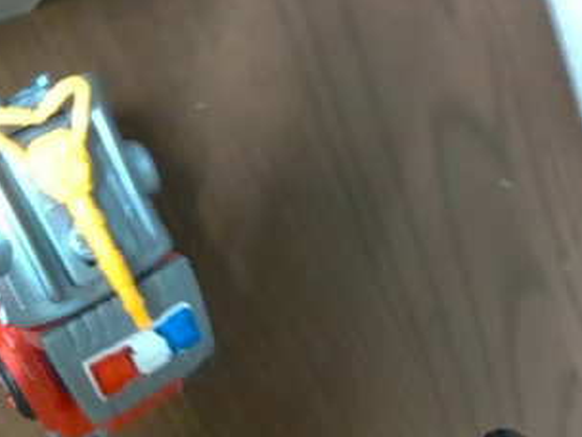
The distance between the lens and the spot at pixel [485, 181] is 0.318 m.
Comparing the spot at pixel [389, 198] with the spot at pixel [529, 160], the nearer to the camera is the spot at pixel [389, 198].
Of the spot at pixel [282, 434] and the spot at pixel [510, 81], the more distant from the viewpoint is the spot at pixel [510, 81].
